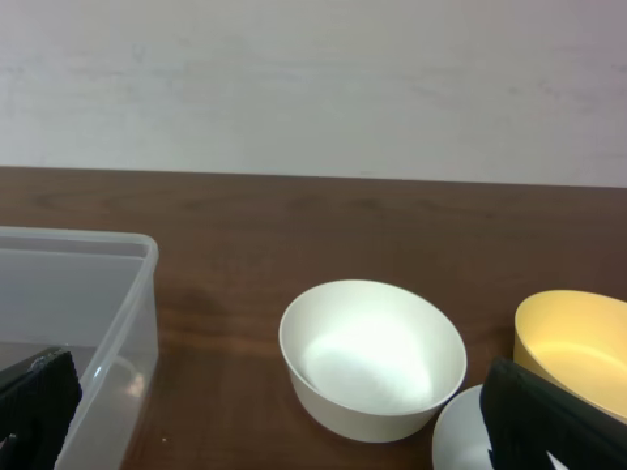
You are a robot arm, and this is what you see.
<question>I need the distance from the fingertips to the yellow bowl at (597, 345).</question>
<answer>Estimated at 13.5 in.</answer>
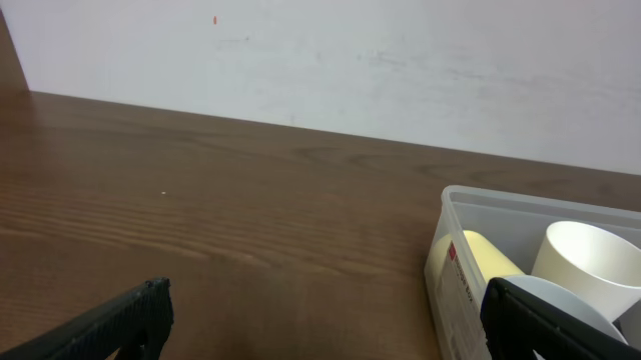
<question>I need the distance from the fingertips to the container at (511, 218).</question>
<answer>Estimated at 10.6 in.</answer>
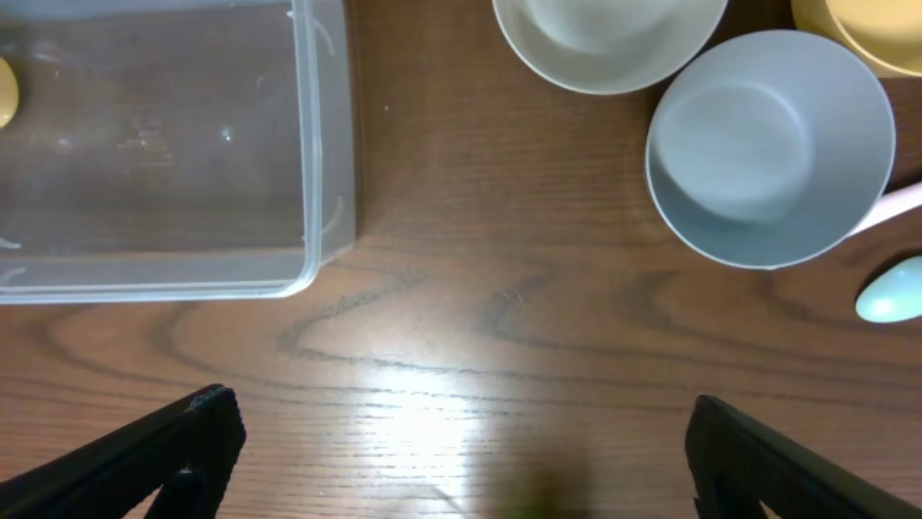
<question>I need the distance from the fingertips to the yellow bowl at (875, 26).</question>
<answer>Estimated at 13.2 in.</answer>
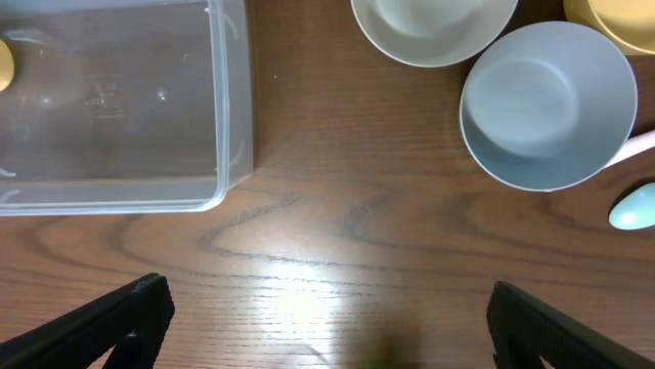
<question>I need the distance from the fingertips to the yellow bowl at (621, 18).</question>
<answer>Estimated at 13.2 in.</answer>
